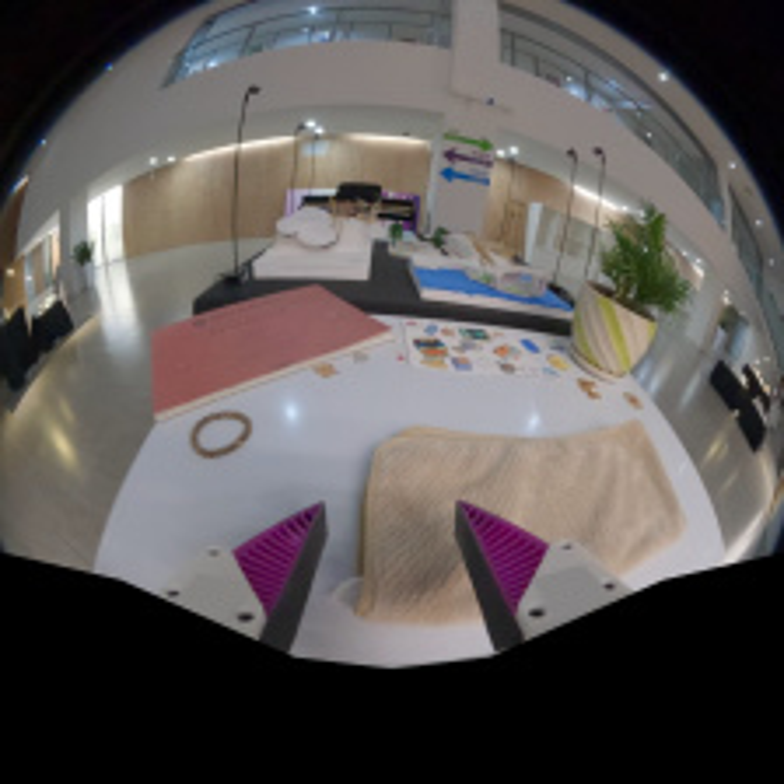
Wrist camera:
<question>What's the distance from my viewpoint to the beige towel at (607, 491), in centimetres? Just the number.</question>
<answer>24.9</answer>
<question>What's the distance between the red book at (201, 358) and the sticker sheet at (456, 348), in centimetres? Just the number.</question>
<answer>40.0</answer>
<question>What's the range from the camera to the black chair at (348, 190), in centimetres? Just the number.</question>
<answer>307.3</answer>
